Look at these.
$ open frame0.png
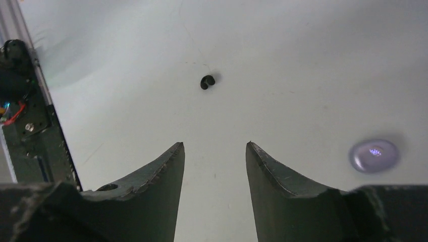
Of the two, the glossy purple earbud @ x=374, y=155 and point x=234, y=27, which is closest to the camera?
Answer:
Comparing the glossy purple earbud @ x=374, y=155 with point x=234, y=27, the nearer to the camera is the glossy purple earbud @ x=374, y=155.
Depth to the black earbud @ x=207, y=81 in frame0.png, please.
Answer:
The black earbud @ x=207, y=81 in frame0.png is at a depth of 37.2 cm.
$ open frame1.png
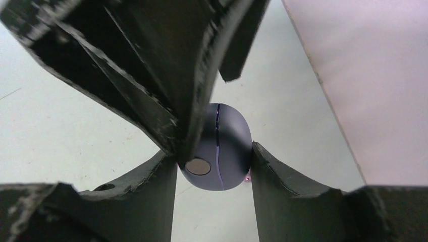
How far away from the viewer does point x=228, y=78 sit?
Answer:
Seen from the camera, point x=228, y=78 lies at a depth of 18.2 cm.
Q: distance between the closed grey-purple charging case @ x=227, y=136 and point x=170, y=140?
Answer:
The Euclidean distance from the closed grey-purple charging case @ x=227, y=136 to point x=170, y=140 measures 3.1 cm.
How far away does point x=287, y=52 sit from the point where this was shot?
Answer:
By my estimate, point x=287, y=52 is 58.0 cm from the camera.
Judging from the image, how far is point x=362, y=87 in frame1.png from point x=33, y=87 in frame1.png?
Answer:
Measured point to point, point x=362, y=87 in frame1.png and point x=33, y=87 in frame1.png are 68.2 cm apart.
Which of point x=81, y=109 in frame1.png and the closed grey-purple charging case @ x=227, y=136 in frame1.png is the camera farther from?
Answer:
Comparing the closed grey-purple charging case @ x=227, y=136 in frame1.png and point x=81, y=109 in frame1.png, the more distant object is point x=81, y=109 in frame1.png.
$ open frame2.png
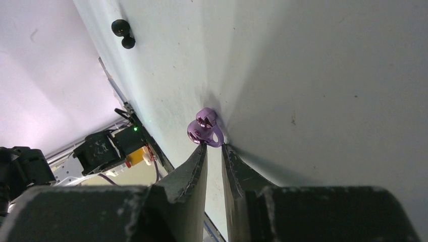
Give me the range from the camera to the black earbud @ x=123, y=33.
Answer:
In this image, the depth of the black earbud @ x=123, y=33 is roughly 20.1 cm.
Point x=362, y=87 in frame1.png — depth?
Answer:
In camera coordinates, point x=362, y=87 in frame1.png has a depth of 53.8 cm.
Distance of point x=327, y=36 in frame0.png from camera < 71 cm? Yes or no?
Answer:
yes
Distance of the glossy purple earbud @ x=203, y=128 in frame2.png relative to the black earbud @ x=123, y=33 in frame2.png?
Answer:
A straight line from the black earbud @ x=123, y=33 in frame2.png to the glossy purple earbud @ x=203, y=128 in frame2.png would be 12.9 cm long.
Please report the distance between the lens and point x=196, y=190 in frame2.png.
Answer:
From the lens, point x=196, y=190 in frame2.png is about 7.1 cm away.
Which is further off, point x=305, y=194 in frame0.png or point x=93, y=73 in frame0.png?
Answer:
Of point x=305, y=194 in frame0.png and point x=93, y=73 in frame0.png, the camera is farther from point x=93, y=73 in frame0.png.
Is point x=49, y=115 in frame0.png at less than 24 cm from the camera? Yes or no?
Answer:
no
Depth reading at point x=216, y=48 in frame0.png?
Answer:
The z-distance from the camera to point x=216, y=48 in frame0.png is 38.6 cm.
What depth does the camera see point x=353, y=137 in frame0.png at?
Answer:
Looking through the camera, point x=353, y=137 in frame0.png is about 34.0 cm away.
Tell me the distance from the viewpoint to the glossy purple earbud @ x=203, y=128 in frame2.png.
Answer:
The glossy purple earbud @ x=203, y=128 in frame2.png sits 14.7 cm from the camera.
